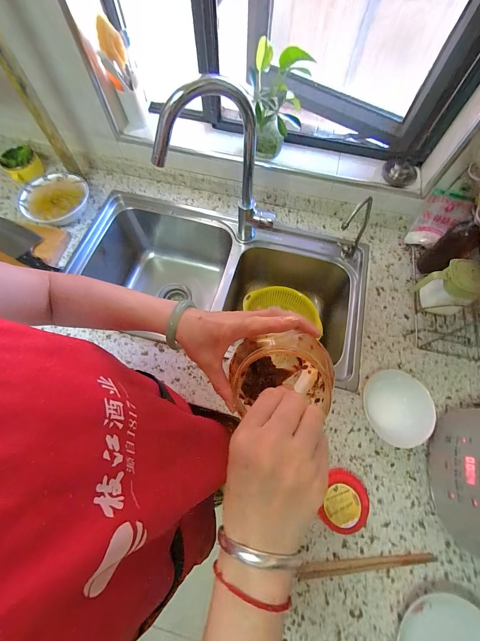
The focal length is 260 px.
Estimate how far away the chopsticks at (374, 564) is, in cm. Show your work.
Opposite edges: (296, 573), (434, 557)
Physical span: about 23.7 cm
Apparent span = sqrt((434 - 296)^2 + (573 - 557)^2) = 139 px
Distance = focal length * physical span / apparent span = 260 * 23.7 / 139 = 44.3 cm
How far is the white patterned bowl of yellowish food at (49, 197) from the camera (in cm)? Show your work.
Opposite edges: (17, 199), (88, 199)
Physical span: about 19.5 cm
Apparent span = 88 - 17 = 71 px
Distance = focal length * physical span / apparent span = 260 * 19.5 / 71 = 71.4 cm
